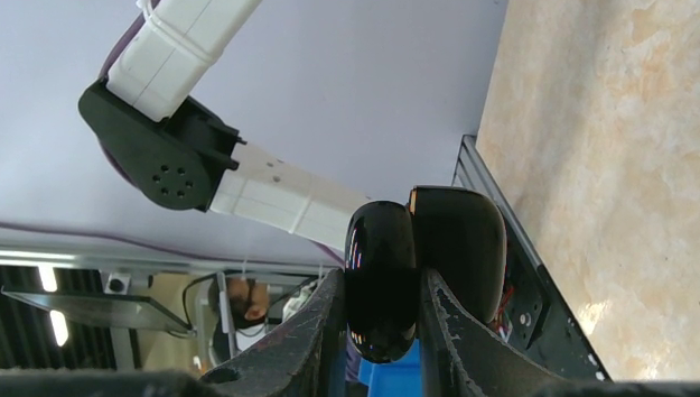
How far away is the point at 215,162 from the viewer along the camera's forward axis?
45.7cm

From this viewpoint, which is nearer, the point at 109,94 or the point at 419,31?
the point at 109,94

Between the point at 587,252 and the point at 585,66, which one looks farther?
the point at 585,66

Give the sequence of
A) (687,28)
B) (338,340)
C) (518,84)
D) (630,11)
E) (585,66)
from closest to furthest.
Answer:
(338,340), (687,28), (630,11), (585,66), (518,84)

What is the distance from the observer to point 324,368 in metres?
0.086

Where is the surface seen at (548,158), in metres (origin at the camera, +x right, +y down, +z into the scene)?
(0.210, -0.042, 0.494)

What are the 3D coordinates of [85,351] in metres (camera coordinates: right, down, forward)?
(-2.065, 1.207, 3.981)

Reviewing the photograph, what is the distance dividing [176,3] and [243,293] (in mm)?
625

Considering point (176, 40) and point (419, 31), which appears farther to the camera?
point (419, 31)

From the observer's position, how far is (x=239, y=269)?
0.915 m

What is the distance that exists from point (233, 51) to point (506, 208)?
0.454m

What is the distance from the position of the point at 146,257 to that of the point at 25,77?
1.097 feet

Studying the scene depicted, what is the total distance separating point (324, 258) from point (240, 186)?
482 mm

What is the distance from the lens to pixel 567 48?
47.0cm

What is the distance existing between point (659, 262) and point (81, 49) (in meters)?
0.775

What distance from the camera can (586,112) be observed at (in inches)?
16.73

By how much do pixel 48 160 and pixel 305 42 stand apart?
0.459 m

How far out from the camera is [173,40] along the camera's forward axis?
39.4cm

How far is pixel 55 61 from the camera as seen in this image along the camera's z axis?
2.439 feet

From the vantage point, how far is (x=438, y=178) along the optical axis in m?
0.851

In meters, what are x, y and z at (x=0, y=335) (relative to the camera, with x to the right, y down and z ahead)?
(-2.055, 0.815, 3.043)

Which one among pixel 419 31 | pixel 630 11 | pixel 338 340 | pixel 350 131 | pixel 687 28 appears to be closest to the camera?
pixel 338 340

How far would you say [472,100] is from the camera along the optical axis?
779mm
